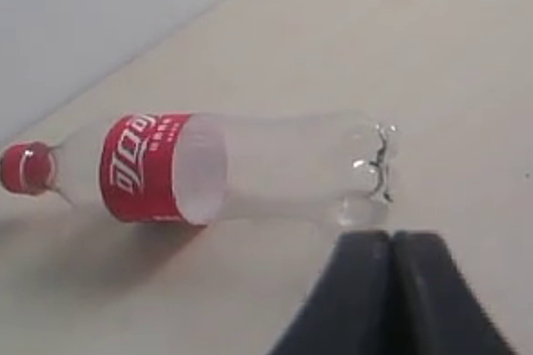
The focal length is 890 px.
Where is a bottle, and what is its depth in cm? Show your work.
Location: (198, 171)
Edges: (197, 115), (197, 225)
Size in pixels = 225 - 115 = 110 px
True size ≈ 6.2 cm
Depth = focal length × true size / size in pixels = 890 × 6.2 / 110 = 50.2 cm
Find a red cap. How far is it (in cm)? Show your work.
Location: (24, 163)
Edges: (25, 143), (25, 194)
Size in pixels = 194 - 143 = 51 px
True size ≈ 3.0 cm
Depth = focal length × true size / size in pixels = 890 × 3.0 / 51 = 52.4 cm
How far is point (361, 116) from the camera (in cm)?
56.7
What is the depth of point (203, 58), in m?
0.669
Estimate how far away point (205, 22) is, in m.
0.714
